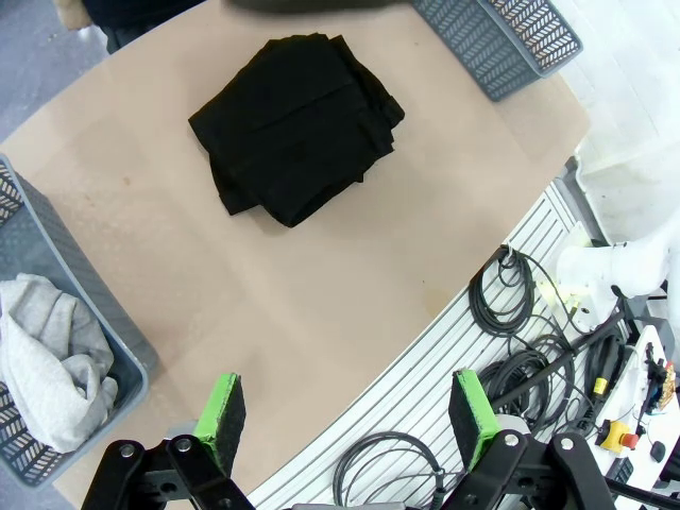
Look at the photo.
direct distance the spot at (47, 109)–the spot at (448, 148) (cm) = 61
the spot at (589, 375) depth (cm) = 79
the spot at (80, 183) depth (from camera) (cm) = 41
